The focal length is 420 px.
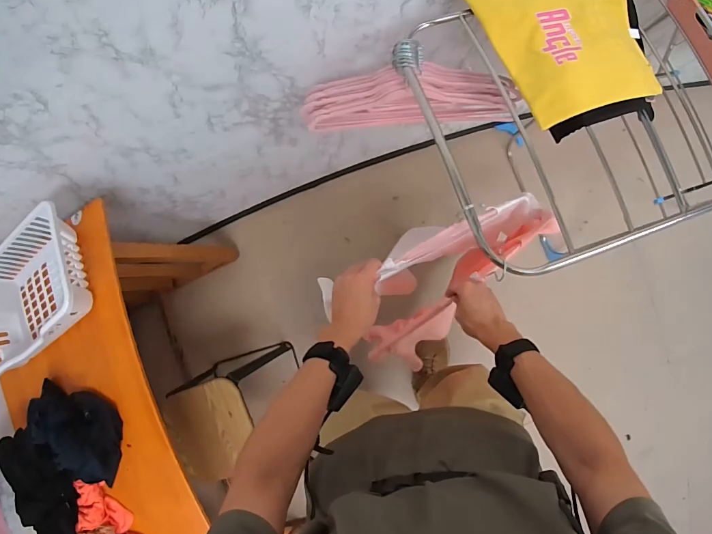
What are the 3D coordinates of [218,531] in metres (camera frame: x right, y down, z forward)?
(-0.120, 0.212, 0.283)

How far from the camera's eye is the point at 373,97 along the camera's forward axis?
2.356 feet

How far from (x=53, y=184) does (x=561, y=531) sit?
3.460 ft

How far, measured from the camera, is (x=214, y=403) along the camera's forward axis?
1013 mm

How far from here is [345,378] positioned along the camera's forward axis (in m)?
0.544

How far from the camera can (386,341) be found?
0.735m

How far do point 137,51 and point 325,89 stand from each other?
355 millimetres

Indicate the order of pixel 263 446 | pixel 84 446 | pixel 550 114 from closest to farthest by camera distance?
pixel 263 446, pixel 550 114, pixel 84 446

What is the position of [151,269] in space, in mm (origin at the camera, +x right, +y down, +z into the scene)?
(-713, -6, 1342)

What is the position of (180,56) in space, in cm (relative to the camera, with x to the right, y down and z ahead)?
(-30.3, -36.1, 60.5)

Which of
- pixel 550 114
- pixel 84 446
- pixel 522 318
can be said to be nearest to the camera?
pixel 550 114

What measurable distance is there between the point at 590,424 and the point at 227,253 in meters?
1.294

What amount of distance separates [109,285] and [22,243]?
26.0 centimetres

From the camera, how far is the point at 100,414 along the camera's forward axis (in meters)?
0.754

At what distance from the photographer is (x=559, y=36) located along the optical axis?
54.6cm

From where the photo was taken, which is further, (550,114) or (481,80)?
(481,80)

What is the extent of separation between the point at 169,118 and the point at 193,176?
295 millimetres

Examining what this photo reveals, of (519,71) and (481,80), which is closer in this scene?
(519,71)

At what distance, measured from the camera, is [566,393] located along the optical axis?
40.0 cm

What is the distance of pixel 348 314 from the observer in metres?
0.567

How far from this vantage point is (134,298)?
1361 mm

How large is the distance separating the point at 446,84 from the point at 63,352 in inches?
38.21

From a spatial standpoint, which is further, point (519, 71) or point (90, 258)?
point (90, 258)
